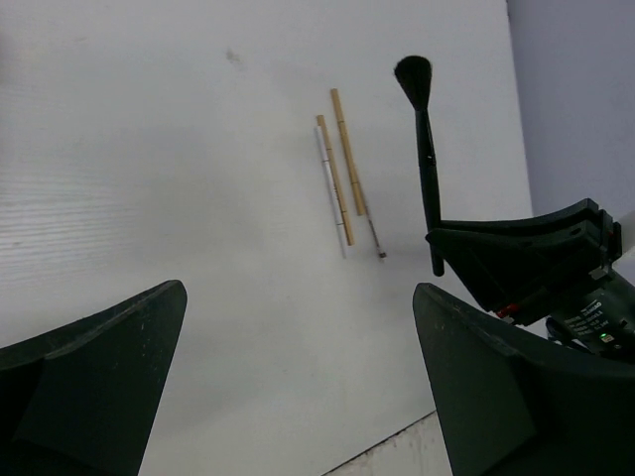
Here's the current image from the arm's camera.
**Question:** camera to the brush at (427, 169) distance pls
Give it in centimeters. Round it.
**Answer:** approx. 32 cm

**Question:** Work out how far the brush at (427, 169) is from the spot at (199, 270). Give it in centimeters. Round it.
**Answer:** approx. 21 cm

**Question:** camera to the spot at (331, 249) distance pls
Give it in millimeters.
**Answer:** approx. 436 mm

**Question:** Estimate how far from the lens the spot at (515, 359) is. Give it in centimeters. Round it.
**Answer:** approx. 8 cm

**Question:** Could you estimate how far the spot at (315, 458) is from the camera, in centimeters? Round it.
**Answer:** approx. 40 cm

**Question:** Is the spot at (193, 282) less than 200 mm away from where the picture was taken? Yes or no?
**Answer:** no

